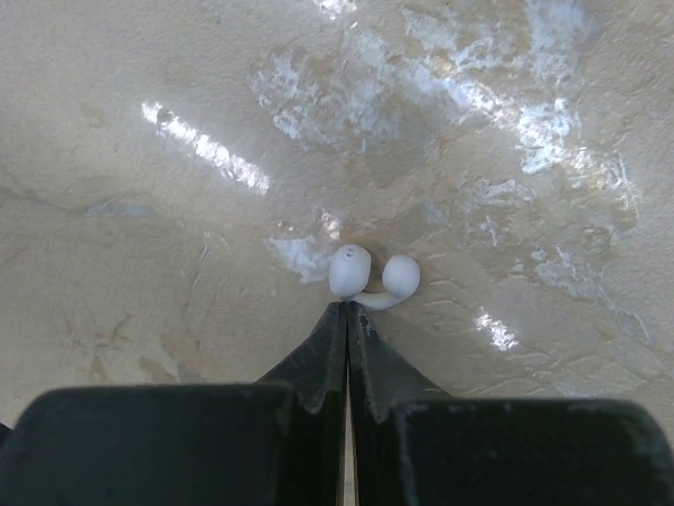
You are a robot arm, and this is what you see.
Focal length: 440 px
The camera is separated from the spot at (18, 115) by 153 millimeters.
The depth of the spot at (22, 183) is 160 millimeters.
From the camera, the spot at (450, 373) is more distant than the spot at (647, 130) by 30 millimeters.
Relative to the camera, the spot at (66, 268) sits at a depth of 166 millimeters.
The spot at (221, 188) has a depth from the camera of 148 millimeters.
